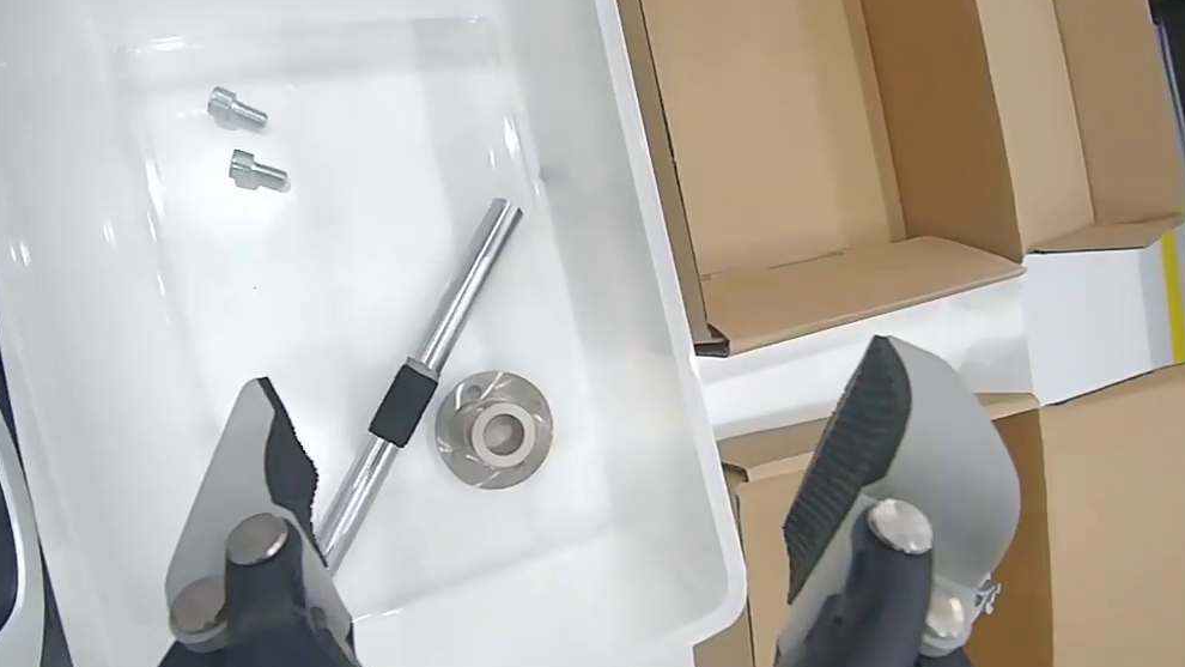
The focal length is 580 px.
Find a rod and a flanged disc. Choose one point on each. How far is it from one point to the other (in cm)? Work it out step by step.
Rod: at (445, 329), depth ≈ 26.6 cm
Flanged disc: at (496, 435), depth ≈ 27.2 cm
Difference across the image ≈ 5.4 cm
Depth difference = 27.2 - 26.6 = 0.6 cm
Distance = √(difference across the image² + depth difference²) = √(5.4² + 0.6²) = 5.4 cm
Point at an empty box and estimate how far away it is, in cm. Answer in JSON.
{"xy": [775, 48], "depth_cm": 35.2}
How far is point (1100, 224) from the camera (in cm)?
40.2
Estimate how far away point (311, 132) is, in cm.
25.2
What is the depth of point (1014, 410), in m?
0.312
